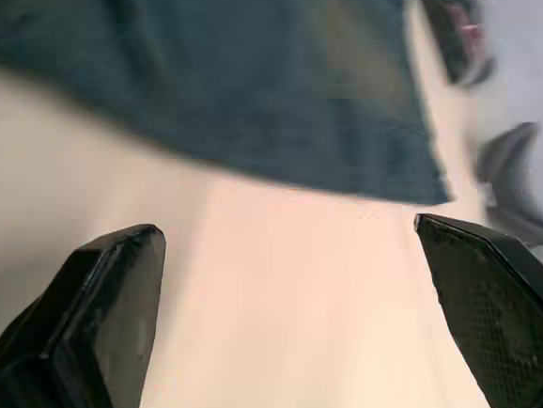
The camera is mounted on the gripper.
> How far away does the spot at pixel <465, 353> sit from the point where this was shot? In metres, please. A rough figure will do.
roughly 0.08 metres
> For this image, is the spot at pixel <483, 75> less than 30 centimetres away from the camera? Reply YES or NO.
NO
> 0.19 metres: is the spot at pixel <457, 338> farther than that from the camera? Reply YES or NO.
NO
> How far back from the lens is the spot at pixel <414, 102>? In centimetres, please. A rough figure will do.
roughly 33 centimetres
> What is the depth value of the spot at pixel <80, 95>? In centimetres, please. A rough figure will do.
roughly 11 centimetres
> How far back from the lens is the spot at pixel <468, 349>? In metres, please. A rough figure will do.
roughly 0.08 metres
